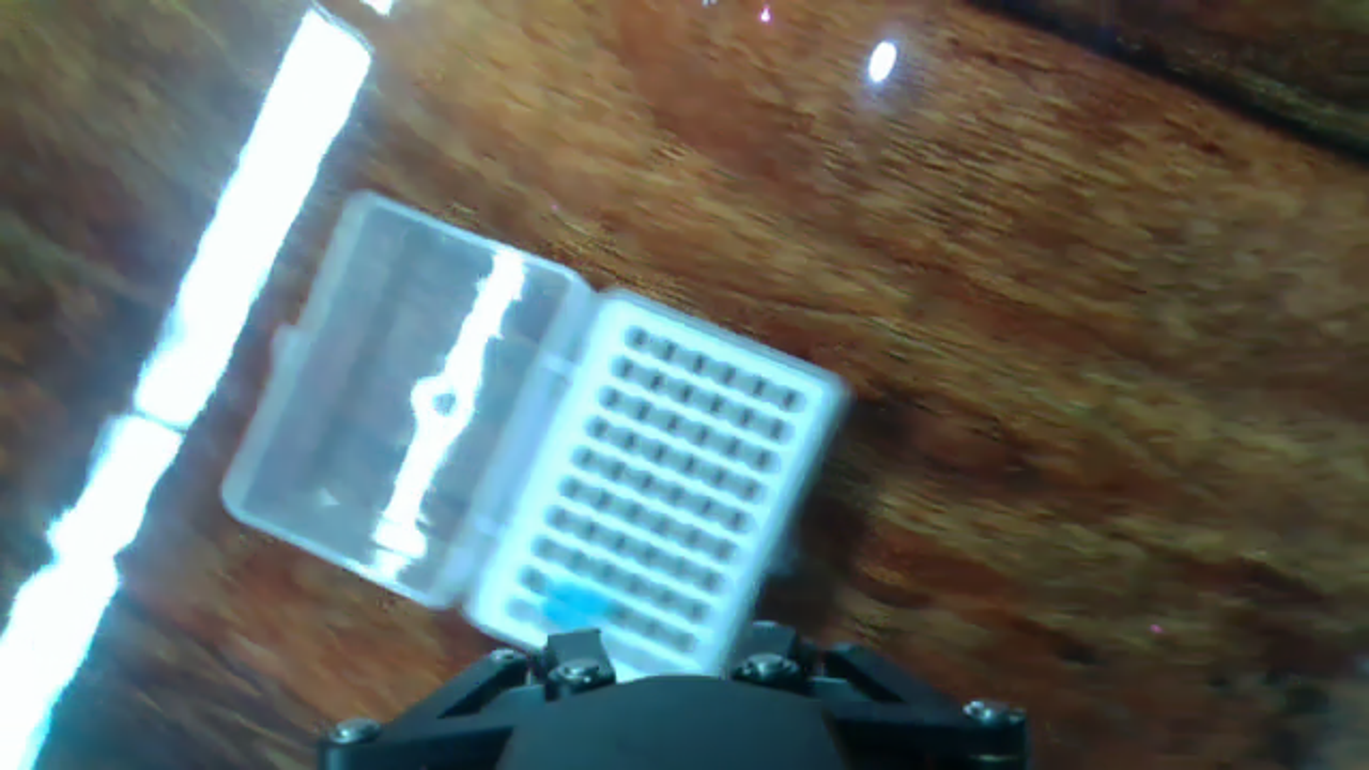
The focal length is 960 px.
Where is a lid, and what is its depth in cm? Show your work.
Pixel: (424, 356)
Edge pixels: (333, 560), (478, 239)
Size in the image = √((478 - 333)² + (560 - 239)²) = 352 px
Physical size ≈ 13.6 cm
Distance = focal length · physical size / size in the image = 960 · 13.6 / 352 = 37.1 cm
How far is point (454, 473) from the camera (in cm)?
37.2
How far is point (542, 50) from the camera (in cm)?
37.5
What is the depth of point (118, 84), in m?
0.38
